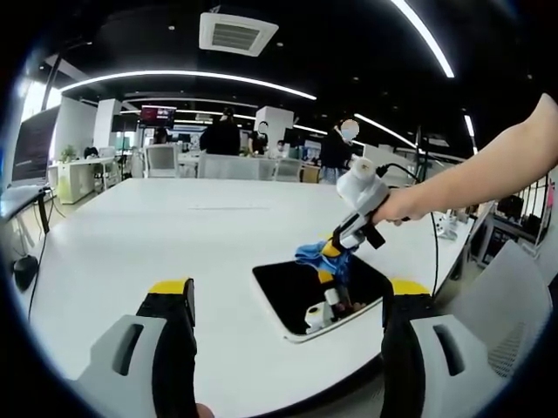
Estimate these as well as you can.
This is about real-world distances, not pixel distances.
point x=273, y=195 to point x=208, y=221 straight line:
463 mm
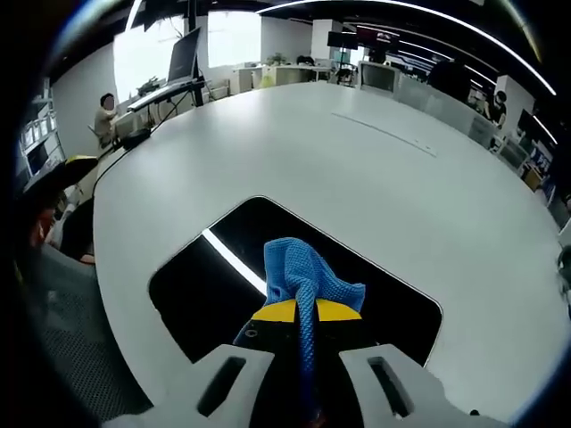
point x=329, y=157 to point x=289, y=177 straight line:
83 mm
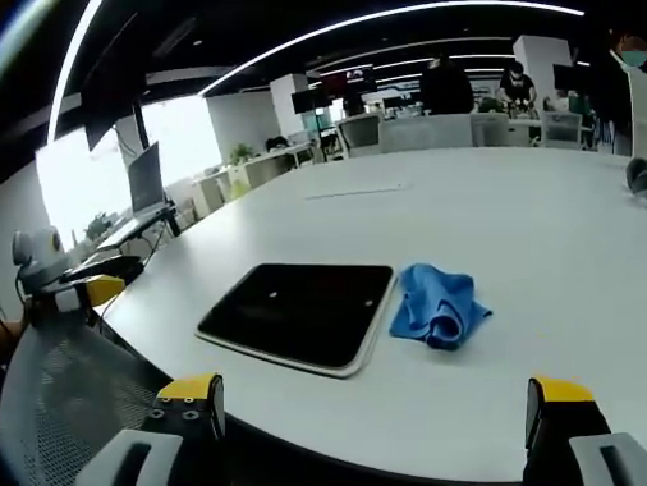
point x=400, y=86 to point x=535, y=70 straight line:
3054 mm
